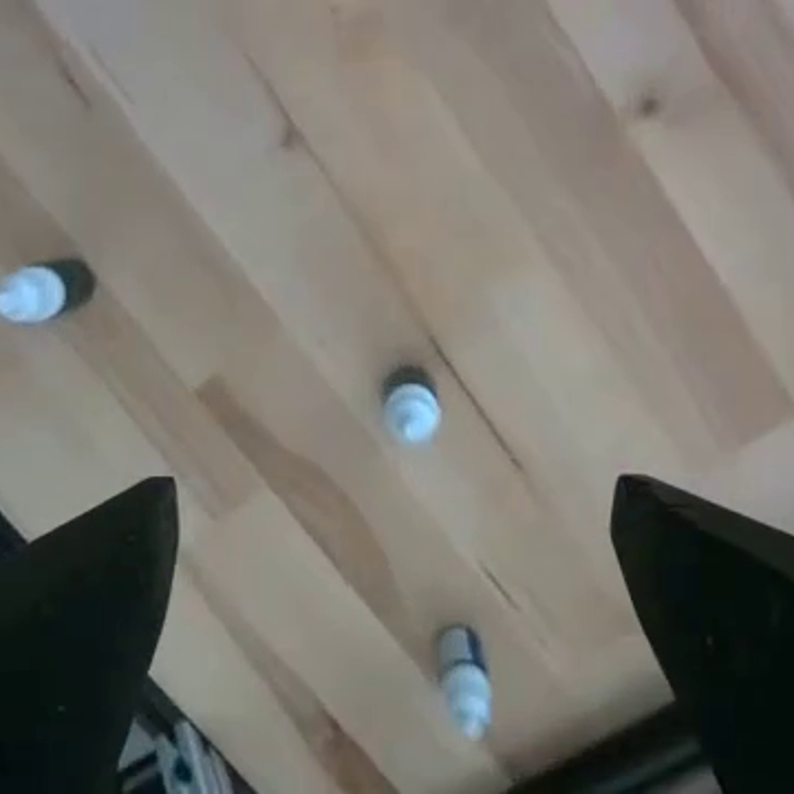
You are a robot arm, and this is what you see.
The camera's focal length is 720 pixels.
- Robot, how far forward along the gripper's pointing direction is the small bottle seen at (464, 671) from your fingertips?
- Around 117 millimetres
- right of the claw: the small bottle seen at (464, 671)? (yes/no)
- Yes
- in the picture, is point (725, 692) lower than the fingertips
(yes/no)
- Yes
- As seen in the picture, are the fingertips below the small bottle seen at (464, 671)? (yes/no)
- No
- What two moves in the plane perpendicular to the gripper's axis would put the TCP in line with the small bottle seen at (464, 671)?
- Right by 33 millimetres; down by 133 millimetres
